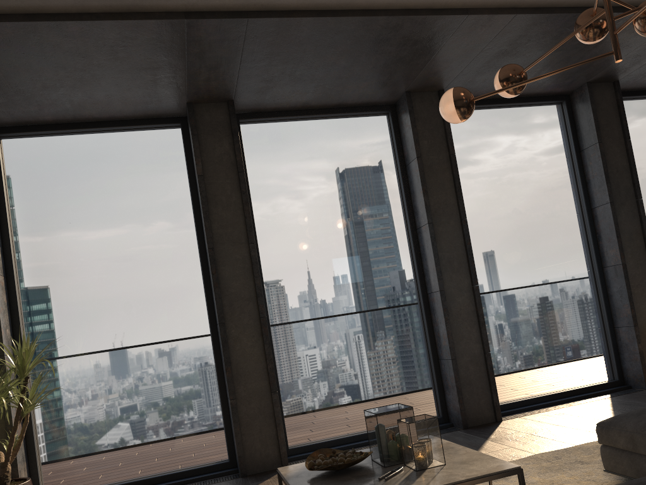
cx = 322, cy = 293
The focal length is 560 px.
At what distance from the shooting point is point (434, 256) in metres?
4.87

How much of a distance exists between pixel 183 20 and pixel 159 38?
0.81 feet

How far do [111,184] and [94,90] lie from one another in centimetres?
78

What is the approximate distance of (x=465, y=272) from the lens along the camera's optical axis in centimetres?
495

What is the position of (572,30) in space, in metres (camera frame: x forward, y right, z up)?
(4.31, 1.93, 2.03)

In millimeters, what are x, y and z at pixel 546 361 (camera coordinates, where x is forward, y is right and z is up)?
(5357, 2150, -652)

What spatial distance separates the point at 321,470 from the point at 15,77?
3.25 m

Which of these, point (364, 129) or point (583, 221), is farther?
point (583, 221)

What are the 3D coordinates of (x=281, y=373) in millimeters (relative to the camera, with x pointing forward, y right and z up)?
(4755, -353, -681)

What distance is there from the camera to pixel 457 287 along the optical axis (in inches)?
194

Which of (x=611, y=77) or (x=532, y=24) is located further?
(x=611, y=77)

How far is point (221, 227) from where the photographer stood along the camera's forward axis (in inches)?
177

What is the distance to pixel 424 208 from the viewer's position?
491 cm

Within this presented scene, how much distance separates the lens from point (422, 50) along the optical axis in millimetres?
4256

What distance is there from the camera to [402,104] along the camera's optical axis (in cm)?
505

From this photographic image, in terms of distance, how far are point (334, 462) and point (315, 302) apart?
222 cm

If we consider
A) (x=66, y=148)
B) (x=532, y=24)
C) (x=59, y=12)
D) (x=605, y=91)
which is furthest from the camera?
(x=605, y=91)

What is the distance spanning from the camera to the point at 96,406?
4392 millimetres

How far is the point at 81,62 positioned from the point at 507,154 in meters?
3.86

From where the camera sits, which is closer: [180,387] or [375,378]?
[180,387]

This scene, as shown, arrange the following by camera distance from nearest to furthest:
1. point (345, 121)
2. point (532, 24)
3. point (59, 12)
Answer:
point (59, 12) → point (532, 24) → point (345, 121)

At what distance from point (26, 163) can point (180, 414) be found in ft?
7.73

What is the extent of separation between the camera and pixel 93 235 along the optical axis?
4.51 meters
